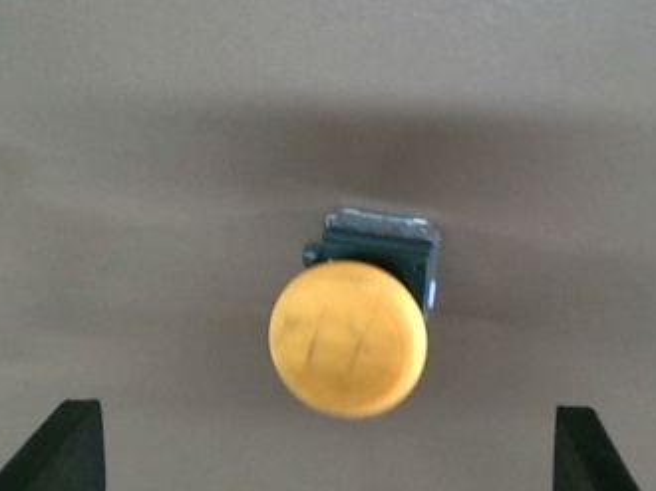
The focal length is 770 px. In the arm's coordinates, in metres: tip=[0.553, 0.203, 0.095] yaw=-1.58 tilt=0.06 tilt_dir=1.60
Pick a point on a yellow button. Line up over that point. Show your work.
Yellow button: at (348, 340)
Going straight down, the gripper lands at: (347, 379)
Error right in the image ≈ 0.001 m
Error up in the image ≈ 0.009 m
Image right, in the arm's axes = (cos(yaw), sin(yaw)) = (cos(-1.58), sin(-1.58)) = (-0.009, -1.000)
Image up, in the arm's axes = (-sin(yaw), cos(yaw)) = (1.000, -0.009)
Move = error right × image right + error up × image up = 0.001 × (-0.009, -1.000) + 0.009 × (1.000, -0.009) = (0.009, -0.001) m
Target = tip + move = (0.553, 0.203) + (0.009, -0.001) = (0.562, 0.202) m
Distance to move = √(0.009² + (-0.001)²) = 0.009 m
Lined up before moving (within 0.02 m)? 0.009 < 0.02, so yes
